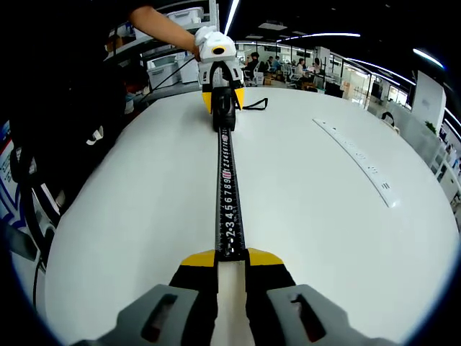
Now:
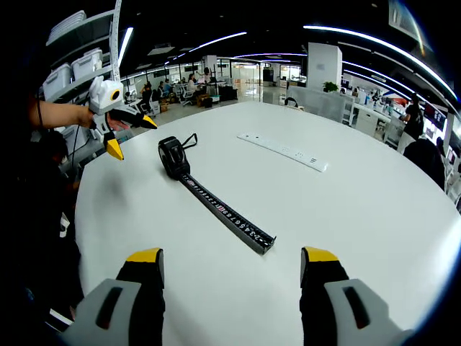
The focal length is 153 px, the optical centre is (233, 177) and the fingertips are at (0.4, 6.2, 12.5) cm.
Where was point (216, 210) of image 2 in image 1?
[220, 174]
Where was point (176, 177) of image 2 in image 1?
[215, 128]
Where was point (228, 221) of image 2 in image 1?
[219, 191]
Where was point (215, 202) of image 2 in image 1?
[228, 165]
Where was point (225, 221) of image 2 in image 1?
[218, 189]
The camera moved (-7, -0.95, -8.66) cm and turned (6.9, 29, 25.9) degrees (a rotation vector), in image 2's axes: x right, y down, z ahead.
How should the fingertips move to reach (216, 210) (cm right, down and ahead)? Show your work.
In image 1: (220, 174)
Lens distortion: small
Without the rotation = (220, 174) rotated by (-6.9, -29, -25.9) degrees = (138, 221)
Disparity in x = 138 − 216 = -78 px
Pixels from centre = 138 − 233 = -95 px
Depth = (focal length × move right − pixels from centre × move ahead) ÷ disparity = (153 × (-7) − (-95) × (-8.66)) ÷ (-78) = (-1071 − 822.7) ÷ (-78) = -1893.7 ÷ (-78) = 24.3 cm
Right of the camera = (x − centre x) × depth ÷ focal length = (216 − 233) × 24.3 ÷ 153 = -2.7 cm
Down from the camera = (y − centre y) × depth ÷ focal length = (210 − 177) × 24.3 ÷ 153 = 5.2 cm
From the fingertips = (right, down, depth) − fingertips = (-2.7, 5.2, 24.3) − (0.4, 6.2, 12.5) = (-3.1, -1.0, 11.8) cm
If I closed now, would that point be between the fingertips? no
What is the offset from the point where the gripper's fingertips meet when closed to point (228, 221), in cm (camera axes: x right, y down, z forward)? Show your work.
In image 1: (219, 191)
Lens distortion: small
Without the rotation = (219, 191) rotated by (-6.9, -29, -25.9) degrees = (146, 240)
Disparity in x = 146 − 228 = -82 px
Pixels from centre = 146 − 233 = -87 px
Depth = (focal length × move right − pixels from centre × move ahead) ÷ disparity = (153 × (-7) − (-87) × (-8.66)) ÷ (-82) = (-1071 − 753.42) ÷ (-82) = -1824.42 ÷ (-82) = 22.2 cm
Right of the camera ≈ -0.7 cm
Down from the camera ≈ 6.6 cm
From the fingertips = (right, down, depth) − fingertips = (-0.7, 6.6, 22.2) − (0.4, 6.2, 12.5) = (-1.1, 0.4, 9.7) cm
If I closed now, would that point be between the fingertips? no
